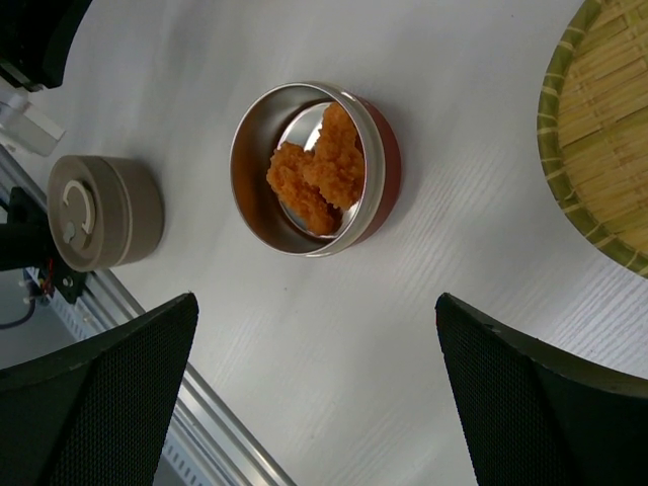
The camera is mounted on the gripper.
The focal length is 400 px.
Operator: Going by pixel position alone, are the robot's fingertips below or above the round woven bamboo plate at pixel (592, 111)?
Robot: In the image, the robot's fingertips are below the round woven bamboo plate at pixel (592, 111).
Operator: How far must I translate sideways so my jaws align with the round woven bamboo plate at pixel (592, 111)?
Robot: Roughly 0.142m to the right for the round woven bamboo plate.
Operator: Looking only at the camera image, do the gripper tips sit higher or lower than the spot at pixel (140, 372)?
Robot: In the camera image, the gripper tips appear higher than the spot at pixel (140, 372).
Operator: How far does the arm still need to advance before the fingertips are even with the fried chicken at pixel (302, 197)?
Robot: That'd be 0.122m.
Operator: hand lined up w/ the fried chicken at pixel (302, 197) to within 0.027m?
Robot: No
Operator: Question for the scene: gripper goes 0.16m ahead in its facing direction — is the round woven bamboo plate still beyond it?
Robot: No
